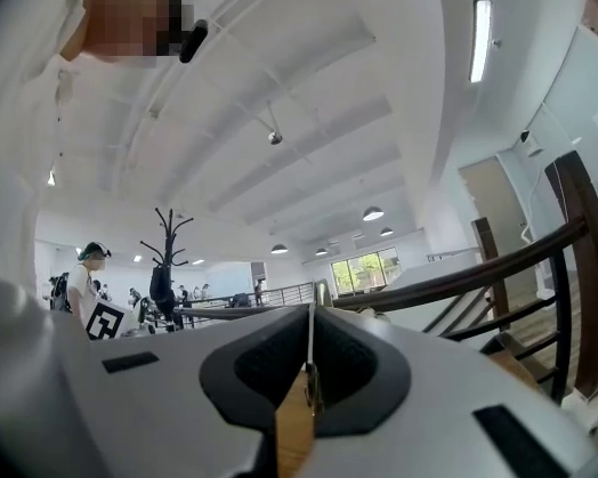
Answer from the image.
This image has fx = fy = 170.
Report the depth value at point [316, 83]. 6.7 feet
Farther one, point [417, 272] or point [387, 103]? Point [387, 103]
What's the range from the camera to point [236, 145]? 10.2 feet
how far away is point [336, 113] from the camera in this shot 8.7 feet
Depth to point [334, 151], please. 11.7 feet
